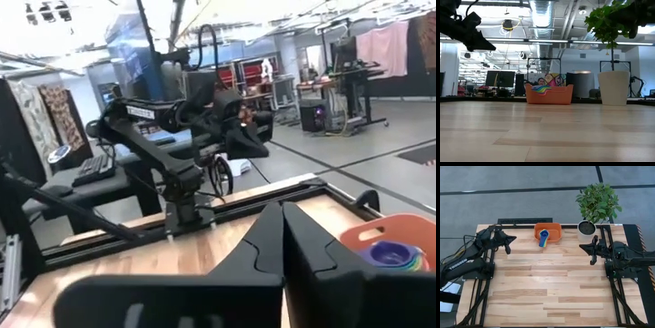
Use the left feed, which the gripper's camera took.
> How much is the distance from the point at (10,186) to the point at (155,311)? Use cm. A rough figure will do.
76 centimeters
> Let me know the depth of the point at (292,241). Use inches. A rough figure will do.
3 inches
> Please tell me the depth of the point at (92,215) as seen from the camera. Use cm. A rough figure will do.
71 centimeters
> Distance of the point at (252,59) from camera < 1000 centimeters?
yes
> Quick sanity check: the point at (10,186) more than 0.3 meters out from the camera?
yes
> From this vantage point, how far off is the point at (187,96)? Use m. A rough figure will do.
0.60 meters
